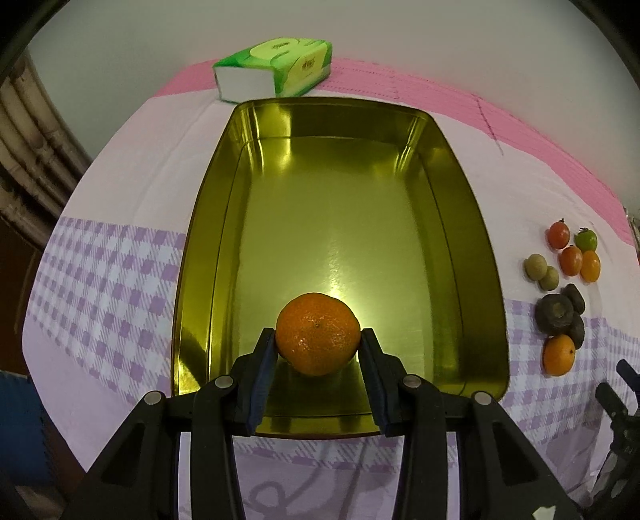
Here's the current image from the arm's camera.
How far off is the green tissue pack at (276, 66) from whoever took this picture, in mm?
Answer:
185mm
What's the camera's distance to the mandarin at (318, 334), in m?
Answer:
0.104m
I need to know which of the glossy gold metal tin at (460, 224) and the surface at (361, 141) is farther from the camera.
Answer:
the surface at (361, 141)
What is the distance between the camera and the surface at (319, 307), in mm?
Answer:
110mm
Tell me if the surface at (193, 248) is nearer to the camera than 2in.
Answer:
no
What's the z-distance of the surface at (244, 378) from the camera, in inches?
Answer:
3.1in
